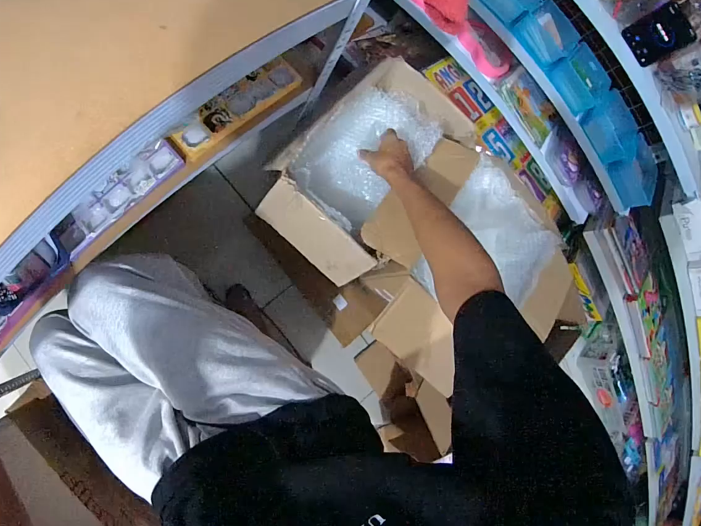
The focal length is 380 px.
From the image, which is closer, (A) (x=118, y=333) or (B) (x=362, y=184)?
(A) (x=118, y=333)

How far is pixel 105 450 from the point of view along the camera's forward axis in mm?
390

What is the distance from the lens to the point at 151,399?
17.14 inches

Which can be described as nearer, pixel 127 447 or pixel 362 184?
pixel 127 447

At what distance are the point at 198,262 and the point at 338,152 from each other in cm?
50.9

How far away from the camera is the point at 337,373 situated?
1065 mm

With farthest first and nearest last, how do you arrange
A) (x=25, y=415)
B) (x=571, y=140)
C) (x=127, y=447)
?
(x=571, y=140) > (x=25, y=415) > (x=127, y=447)

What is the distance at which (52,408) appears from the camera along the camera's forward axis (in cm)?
48.0

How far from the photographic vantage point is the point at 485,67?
794 millimetres

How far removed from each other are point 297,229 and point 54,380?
17.39 inches

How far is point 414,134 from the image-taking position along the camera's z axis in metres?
0.652

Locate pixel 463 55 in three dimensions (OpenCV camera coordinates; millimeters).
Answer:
(290, -472, 768)

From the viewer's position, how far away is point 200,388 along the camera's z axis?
15.86 inches

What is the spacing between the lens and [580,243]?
105.7cm

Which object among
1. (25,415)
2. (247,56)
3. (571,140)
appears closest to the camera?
(247,56)

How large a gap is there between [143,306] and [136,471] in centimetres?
22.4

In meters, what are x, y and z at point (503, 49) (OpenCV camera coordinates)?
(0.398, -0.499, 0.756)

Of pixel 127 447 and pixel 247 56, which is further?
pixel 127 447

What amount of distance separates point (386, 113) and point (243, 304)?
61.0 cm

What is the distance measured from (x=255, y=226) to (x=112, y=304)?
2.050 ft

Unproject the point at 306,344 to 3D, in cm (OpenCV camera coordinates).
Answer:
(-11.8, 22.8, 104.0)

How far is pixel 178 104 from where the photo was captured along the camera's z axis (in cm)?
28.3

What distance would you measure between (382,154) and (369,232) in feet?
0.414
